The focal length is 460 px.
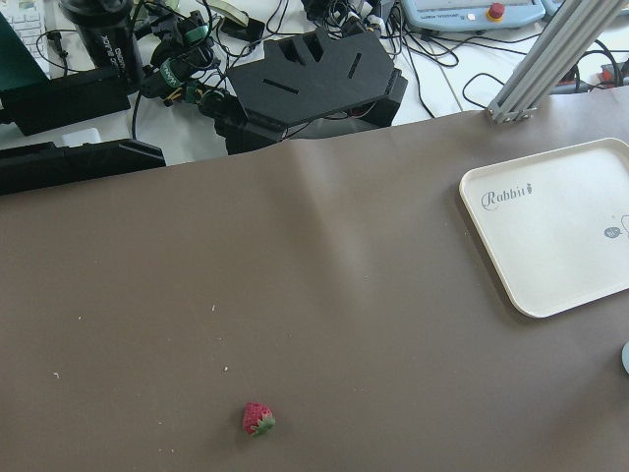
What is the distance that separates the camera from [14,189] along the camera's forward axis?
1.834 feet

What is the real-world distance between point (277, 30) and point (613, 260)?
2.237 ft

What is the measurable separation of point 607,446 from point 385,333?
289 mm

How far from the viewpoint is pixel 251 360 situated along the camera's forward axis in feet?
1.704

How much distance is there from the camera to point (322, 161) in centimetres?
63.3

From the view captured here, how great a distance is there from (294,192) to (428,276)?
8.17 inches

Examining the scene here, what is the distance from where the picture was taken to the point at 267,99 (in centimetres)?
63.9

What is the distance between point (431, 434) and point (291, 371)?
0.173m

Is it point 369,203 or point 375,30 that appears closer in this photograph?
point 369,203

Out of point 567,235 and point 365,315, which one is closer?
point 365,315

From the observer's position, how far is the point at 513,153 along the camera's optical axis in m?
0.681

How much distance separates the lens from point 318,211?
60.2cm

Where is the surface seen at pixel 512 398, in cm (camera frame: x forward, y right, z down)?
(54.0, 23.3, 18.9)

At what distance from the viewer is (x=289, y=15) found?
88.1 centimetres

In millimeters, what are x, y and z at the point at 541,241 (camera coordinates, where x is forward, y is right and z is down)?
(629, 311, 4)

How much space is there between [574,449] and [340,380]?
0.283m

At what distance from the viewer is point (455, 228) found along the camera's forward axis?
24.40 inches

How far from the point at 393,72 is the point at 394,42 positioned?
225mm

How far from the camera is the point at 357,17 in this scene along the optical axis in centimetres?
78.2

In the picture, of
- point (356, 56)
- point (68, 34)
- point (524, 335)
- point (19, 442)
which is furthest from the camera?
point (68, 34)

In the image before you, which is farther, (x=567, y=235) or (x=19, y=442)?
(x=567, y=235)

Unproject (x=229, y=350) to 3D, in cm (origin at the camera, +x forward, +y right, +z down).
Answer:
(52.0, -9.7, 12.7)

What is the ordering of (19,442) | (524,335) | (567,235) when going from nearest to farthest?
1. (19,442)
2. (524,335)
3. (567,235)
